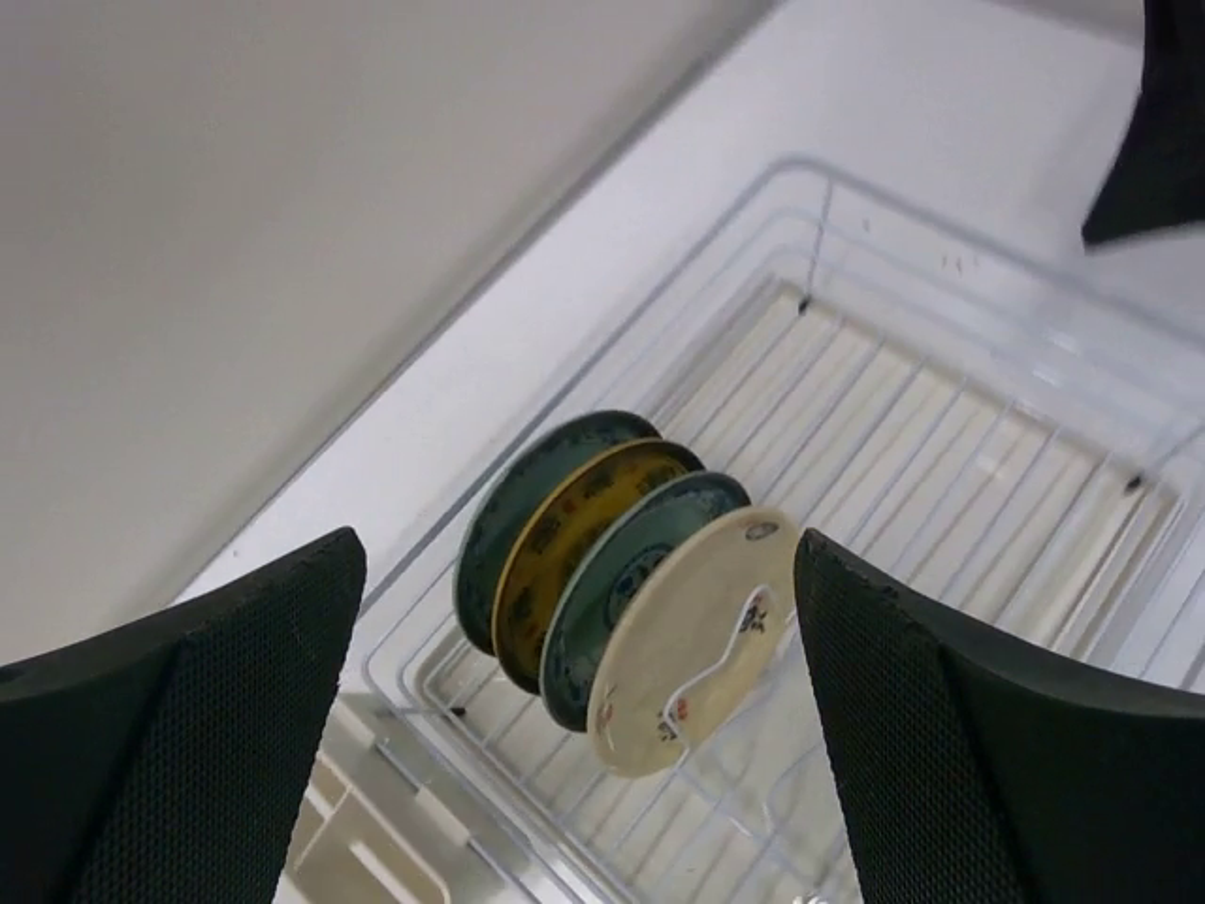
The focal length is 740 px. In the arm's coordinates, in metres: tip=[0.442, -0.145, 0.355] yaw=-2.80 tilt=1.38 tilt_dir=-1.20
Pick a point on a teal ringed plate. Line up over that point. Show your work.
Teal ringed plate: pixel (592, 603)
Spot straight below the gripper: (665, 733)
Error right in the image: about -0.027 m
Error up in the image: about 0.047 m
Image right, in the arm's axes = (cos(yaw), sin(yaw)) = (cos(-2.80), sin(-2.80)) = (-0.942, -0.335)
Image up, in the arm's axes = (-sin(yaw), cos(yaw)) = (0.335, -0.942)
Move = error right * image right + error up * image up = -0.027 * (-0.942, -0.335) + 0.047 * (0.335, -0.942) = (0.041, -0.035) m
New position = tip + move = (0.442, -0.145) + (0.041, -0.035) = (0.483, -0.180) m
Length of the move = sqrt(0.041^2 + (-0.035)^2) = 0.054 m
Already lined up (within 0.02 m)? 0.054 >= 0.02, so no
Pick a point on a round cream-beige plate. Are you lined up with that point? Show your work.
Round cream-beige plate: pixel (705, 622)
Spot straight below the gripper: (665, 733)
Error right in the image: about 0.023 m
Error up in the image: about 0.046 m
Image right, in the arm's axes = (cos(yaw), sin(yaw)) = (cos(-2.80), sin(-2.80)) = (-0.942, -0.335)
Image up, in the arm's axes = (-sin(yaw), cos(yaw)) = (0.335, -0.942)
Move = error right * image right + error up * image up = 0.023 * (-0.942, -0.335) + 0.046 * (0.335, -0.942) = (-0.006, -0.051) m
New position = tip + move = (0.442, -0.145) + (-0.006, -0.051) = (0.436, -0.196) m
Length of the move = sqrt((-0.006)^2 + (-0.051)^2) = 0.051 m
Lined up (within 0.02 m)? 0.051 >= 0.02, so no
